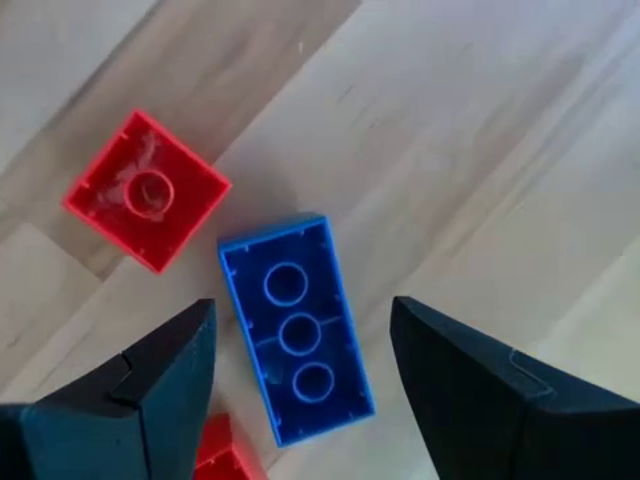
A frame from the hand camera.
The horizontal and vertical correction to target the red block seen at (146,190) is 4.4 cm left and 2.8 cm up.
Depth aside, aligning with the blue block seen at (296,327) needs a move of 0.2 cm left and 1.6 cm down.
The camera sees the red block seen at (146,190) at a depth of 11.6 cm.
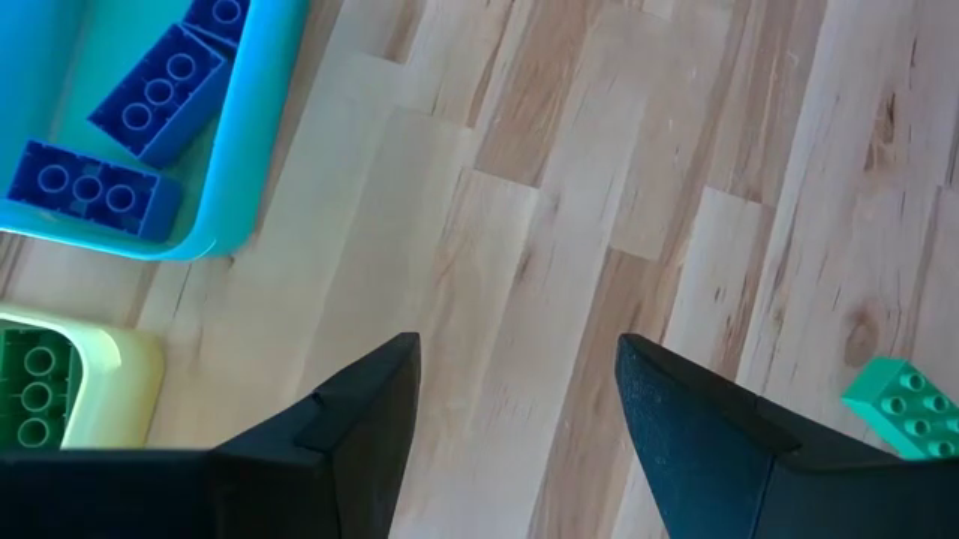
The horizontal and vertical correction to target the green block seen at (27,393) is 21.7 cm left and 7.0 cm down.
The camera sees the green block seen at (27,393) at a depth of 21.8 cm.
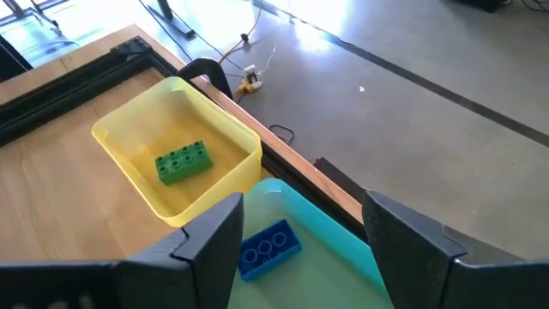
The horizontal and vertical correction to target the blue block seen at (268,249) is 2.3 cm left and 12.8 cm down.
The camera sees the yellow bin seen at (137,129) at a depth of 38.0 cm.
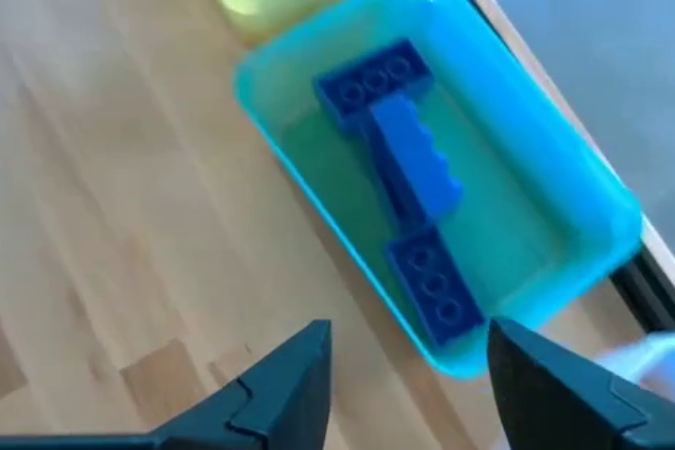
The camera sees the teal bin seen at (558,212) at a depth of 28.2 cm.
